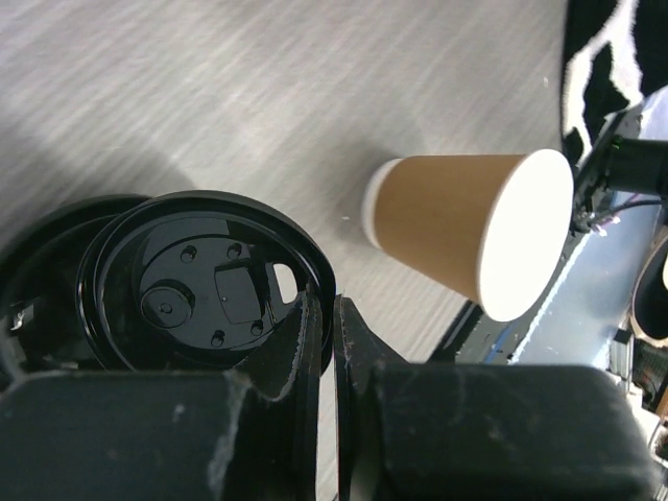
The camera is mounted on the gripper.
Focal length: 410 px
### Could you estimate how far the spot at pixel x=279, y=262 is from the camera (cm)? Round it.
15 centimeters

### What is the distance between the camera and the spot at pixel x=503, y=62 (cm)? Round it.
31 centimeters

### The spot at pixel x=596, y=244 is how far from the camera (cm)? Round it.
58 centimeters

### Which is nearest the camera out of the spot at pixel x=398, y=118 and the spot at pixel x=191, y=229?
the spot at pixel x=191, y=229

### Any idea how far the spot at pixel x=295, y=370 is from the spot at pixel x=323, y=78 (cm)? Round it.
17 centimeters

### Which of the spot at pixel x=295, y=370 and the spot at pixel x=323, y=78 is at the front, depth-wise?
the spot at pixel x=295, y=370

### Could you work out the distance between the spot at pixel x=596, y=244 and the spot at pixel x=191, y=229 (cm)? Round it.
61 centimeters

